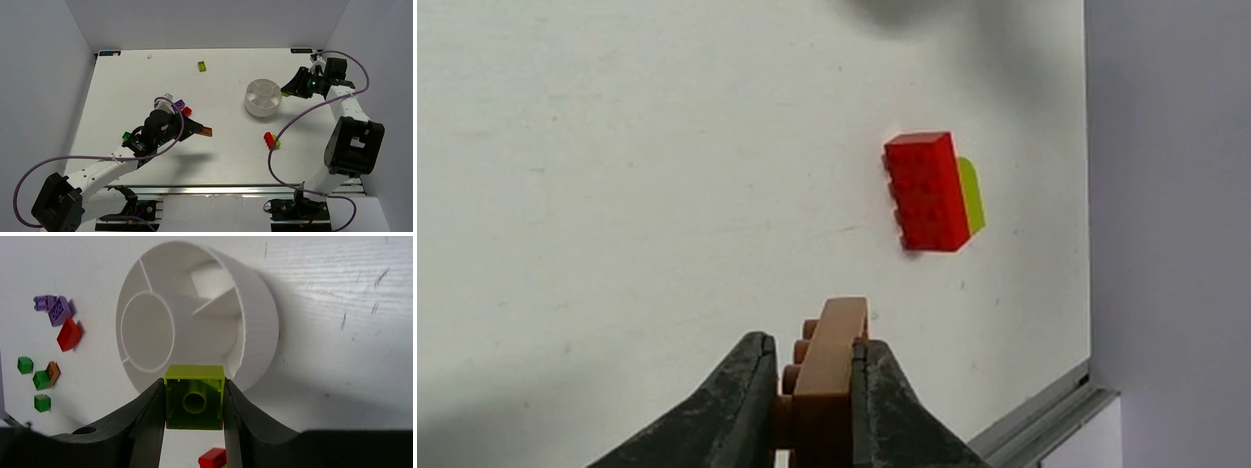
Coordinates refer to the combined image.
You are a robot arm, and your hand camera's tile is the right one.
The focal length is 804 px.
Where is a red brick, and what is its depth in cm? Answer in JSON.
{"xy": [921, 188], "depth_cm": 43.2}
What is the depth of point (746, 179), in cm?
35.1
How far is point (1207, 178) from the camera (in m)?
0.683
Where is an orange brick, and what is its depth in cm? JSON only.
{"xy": [824, 452], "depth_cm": 12.4}
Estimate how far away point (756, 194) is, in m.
0.357
